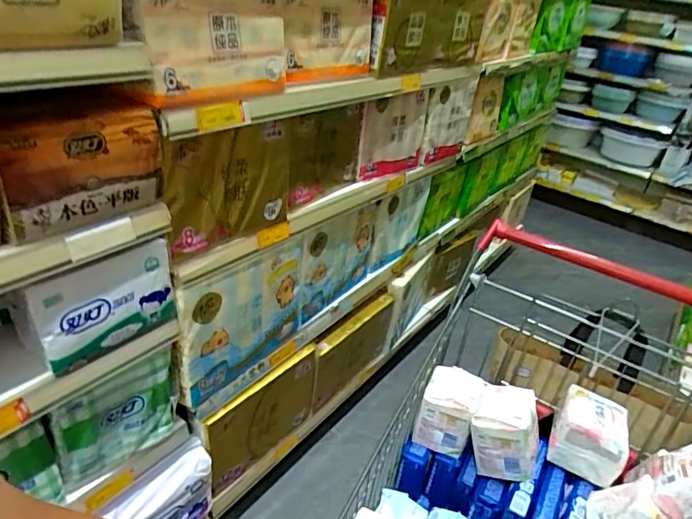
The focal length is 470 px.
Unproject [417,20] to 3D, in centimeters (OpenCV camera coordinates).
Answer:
(16.0, -53.2, 105.0)

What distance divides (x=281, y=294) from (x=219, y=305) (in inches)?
7.17

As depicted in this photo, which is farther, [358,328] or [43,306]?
[358,328]

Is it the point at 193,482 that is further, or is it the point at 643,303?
the point at 643,303

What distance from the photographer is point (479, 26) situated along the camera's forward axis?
1.261 metres

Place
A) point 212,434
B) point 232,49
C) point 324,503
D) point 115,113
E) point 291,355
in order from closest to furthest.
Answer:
point 115,113
point 232,49
point 212,434
point 291,355
point 324,503

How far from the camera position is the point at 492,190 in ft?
6.565

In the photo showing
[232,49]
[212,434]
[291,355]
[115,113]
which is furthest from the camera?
[291,355]

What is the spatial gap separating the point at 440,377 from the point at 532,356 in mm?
191

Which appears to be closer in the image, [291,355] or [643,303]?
[291,355]

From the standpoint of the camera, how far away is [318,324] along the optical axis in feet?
4.381

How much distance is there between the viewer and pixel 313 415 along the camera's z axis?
1471 mm

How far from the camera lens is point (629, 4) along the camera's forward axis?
88.85 inches

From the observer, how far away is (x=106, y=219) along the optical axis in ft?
2.345

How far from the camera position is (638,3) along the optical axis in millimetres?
2226

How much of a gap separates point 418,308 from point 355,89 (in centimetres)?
99.1

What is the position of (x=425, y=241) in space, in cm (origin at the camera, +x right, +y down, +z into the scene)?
(28.6, -6.6, 168.5)

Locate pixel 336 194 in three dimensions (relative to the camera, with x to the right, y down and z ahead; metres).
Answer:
(-0.023, -0.162, 1.176)

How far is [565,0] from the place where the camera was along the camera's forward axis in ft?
5.390

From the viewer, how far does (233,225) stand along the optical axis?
3.142ft

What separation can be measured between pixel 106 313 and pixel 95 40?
41.3cm

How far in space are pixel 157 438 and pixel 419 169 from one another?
38.85 inches

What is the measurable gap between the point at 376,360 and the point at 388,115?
860mm
